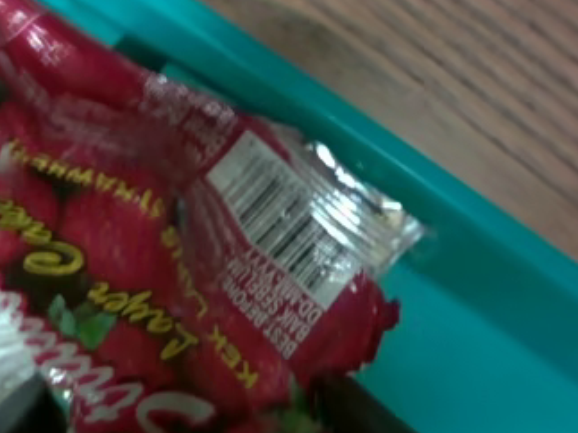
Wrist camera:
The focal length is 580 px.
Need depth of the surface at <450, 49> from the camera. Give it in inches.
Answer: 4.9 inches
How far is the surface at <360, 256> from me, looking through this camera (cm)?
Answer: 10.5 centimeters
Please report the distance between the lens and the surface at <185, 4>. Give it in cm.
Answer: 10.2 centimeters
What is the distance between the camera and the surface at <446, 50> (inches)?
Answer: 4.9 inches
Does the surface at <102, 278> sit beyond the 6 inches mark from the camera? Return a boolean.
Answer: False
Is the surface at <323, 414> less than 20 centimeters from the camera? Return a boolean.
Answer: True
